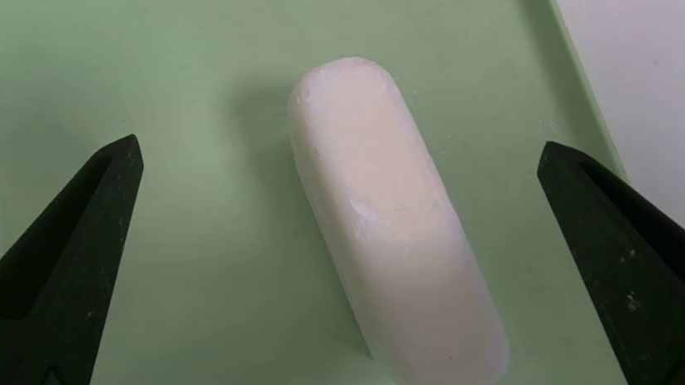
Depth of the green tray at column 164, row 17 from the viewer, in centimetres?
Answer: Roughly 19.1 centimetres
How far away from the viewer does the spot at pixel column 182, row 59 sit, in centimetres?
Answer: Roughly 18.9 centimetres
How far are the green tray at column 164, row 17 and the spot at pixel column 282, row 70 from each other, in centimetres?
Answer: Roughly 4.8 centimetres
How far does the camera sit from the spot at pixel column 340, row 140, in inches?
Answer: Roughly 5.2 inches
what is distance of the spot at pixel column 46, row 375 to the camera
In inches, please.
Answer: Roughly 2.9 inches
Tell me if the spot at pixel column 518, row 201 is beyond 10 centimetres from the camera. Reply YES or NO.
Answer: YES
